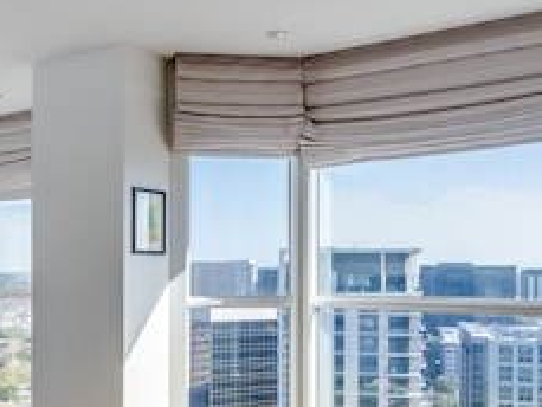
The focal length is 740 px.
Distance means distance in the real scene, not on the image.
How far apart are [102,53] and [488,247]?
232cm

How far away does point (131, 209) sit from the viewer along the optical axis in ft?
13.1

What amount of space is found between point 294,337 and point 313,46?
1.69 m

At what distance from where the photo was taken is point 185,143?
428 centimetres

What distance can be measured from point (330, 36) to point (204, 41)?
26.1 inches

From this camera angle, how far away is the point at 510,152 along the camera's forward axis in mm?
4135

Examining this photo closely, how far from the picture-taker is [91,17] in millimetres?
3558

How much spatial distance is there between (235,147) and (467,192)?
1282mm

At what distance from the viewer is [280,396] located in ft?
14.9

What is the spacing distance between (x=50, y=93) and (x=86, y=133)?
38 cm

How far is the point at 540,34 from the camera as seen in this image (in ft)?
12.7

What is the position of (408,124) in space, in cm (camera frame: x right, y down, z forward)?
(71, -42, 423)

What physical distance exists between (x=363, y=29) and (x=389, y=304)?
4.97 feet

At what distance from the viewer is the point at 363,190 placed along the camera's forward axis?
4.49m

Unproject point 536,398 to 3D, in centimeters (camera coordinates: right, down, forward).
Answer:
(132, 101, 402)

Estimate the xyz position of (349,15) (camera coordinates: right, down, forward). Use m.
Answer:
(0.35, -0.90, 3.76)

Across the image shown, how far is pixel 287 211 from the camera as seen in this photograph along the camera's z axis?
4592 mm

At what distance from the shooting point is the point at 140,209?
4086 mm
